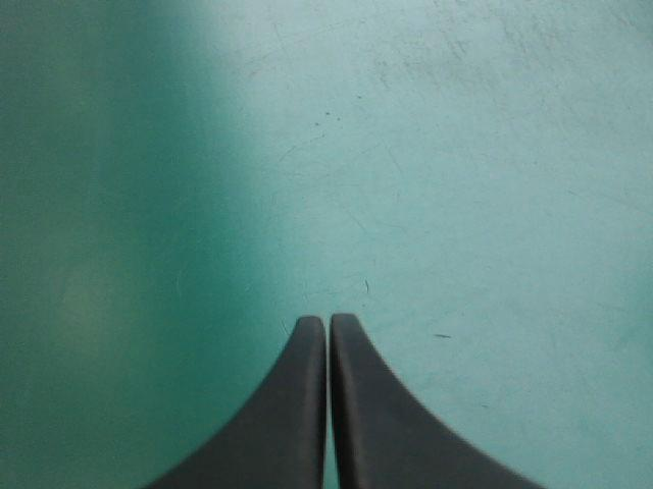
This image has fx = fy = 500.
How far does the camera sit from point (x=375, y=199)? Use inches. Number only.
13.2

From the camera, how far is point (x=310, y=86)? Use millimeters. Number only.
400

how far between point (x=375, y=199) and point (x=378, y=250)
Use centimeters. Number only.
3.9

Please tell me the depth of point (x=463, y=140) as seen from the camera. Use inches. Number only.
14.1

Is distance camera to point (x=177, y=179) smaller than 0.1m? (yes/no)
No.

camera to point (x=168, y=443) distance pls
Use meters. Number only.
0.258

